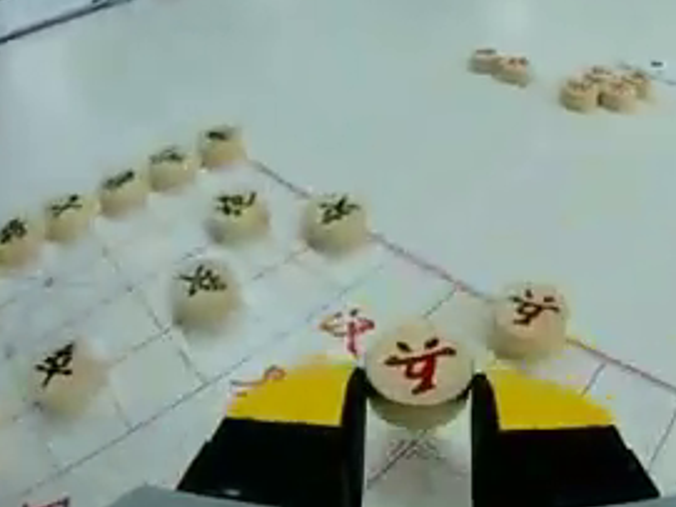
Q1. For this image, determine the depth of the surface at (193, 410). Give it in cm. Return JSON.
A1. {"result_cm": 16.1}

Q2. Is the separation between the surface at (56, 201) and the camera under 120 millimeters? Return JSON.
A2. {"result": false}

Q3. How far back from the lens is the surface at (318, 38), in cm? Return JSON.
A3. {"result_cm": 43.8}

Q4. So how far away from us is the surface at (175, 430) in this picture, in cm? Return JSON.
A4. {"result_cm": 15.6}

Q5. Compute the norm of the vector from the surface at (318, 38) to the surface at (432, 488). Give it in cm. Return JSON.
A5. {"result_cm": 39.8}

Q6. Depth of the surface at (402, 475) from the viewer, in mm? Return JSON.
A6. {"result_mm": 140}

